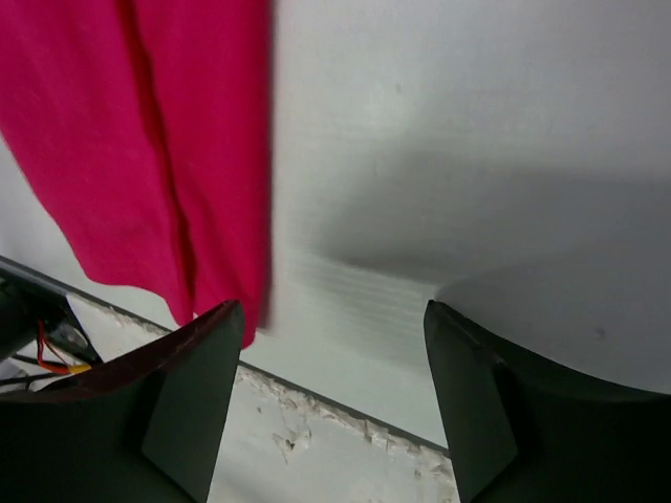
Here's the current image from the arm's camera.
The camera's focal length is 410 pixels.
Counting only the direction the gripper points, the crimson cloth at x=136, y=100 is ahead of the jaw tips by 6.9 cm.
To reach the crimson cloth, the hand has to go left.
